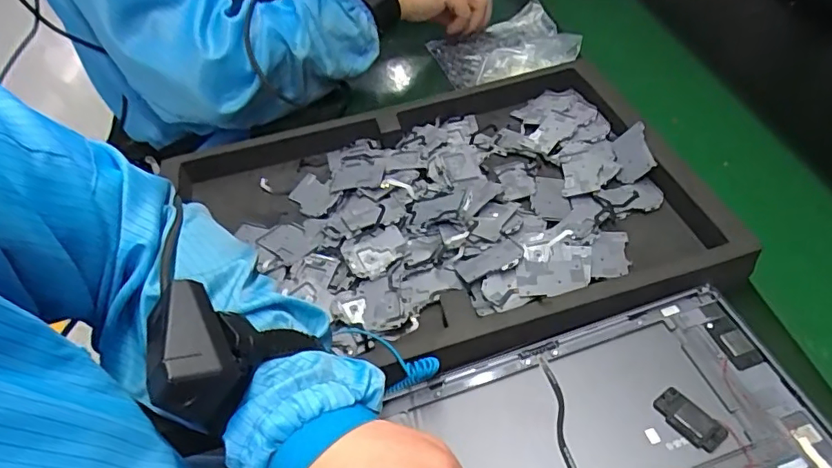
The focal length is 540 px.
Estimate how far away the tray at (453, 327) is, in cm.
44.8
